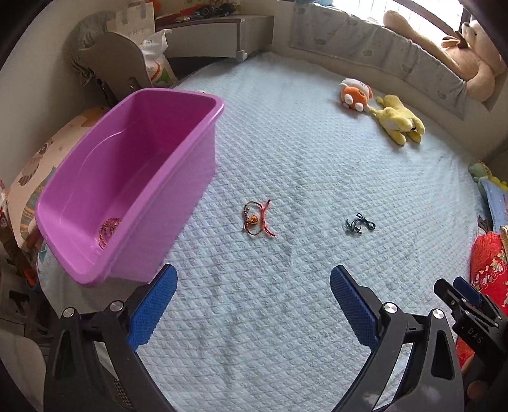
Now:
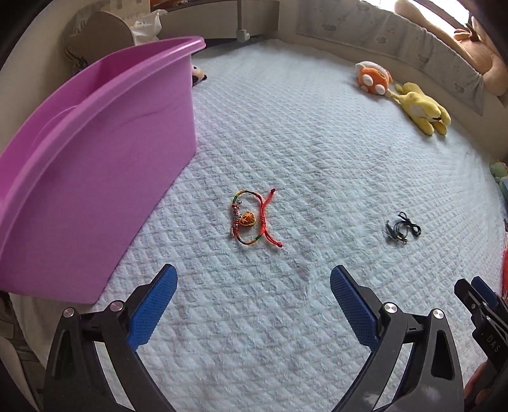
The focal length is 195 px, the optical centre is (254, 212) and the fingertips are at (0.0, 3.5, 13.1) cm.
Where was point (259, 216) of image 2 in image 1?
[260, 217]
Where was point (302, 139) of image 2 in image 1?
[289, 161]
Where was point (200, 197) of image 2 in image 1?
[222, 206]
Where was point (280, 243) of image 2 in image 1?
[273, 234]
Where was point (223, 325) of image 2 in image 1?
[241, 284]
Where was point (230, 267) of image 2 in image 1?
[244, 249]
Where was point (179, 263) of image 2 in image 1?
[212, 248]
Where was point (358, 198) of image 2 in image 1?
[326, 204]
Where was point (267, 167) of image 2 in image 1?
[265, 184]
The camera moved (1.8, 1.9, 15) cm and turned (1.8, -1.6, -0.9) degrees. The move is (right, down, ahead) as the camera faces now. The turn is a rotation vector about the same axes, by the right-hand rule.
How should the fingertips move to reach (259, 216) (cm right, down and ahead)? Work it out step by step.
Same point in image 1: (260, 217)
Lens distortion: small
With the camera's turn undone = (260, 217) rotated by (-1.8, 1.6, 0.9) degrees = (265, 223)
Parallax in y = 223 - 216 = 7 px, too small to triangulate
Depth ≈ 24.5 cm
Right of the camera = (x - centre x) * depth / focal length = (259 - 254) * 24.5 / 195 = 0.6 cm
Down from the camera = (y - centre y) * depth / focal length = (216 - 212) * 24.5 / 195 = 0.5 cm
Offset = (right, down, depth) - fingertips = (0.6, 0.5, 24.5) - (0.0, 3.5, 13.1) = (0.6, -3.0, 11.4) cm
Between the fingers? no
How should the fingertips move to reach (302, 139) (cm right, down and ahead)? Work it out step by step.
Same point in image 1: (289, 161)
Lens distortion: too large to triangulate
Depth ≈ 31.7 cm
Right of the camera ≈ 8.5 cm
Down from the camera ≈ -12.8 cm
Offset = (right, down, depth) - fingertips = (8.5, -12.8, 31.7) - (0.0, 3.5, 13.1) = (8.5, -16.3, 18.6) cm
Between the fingers? no
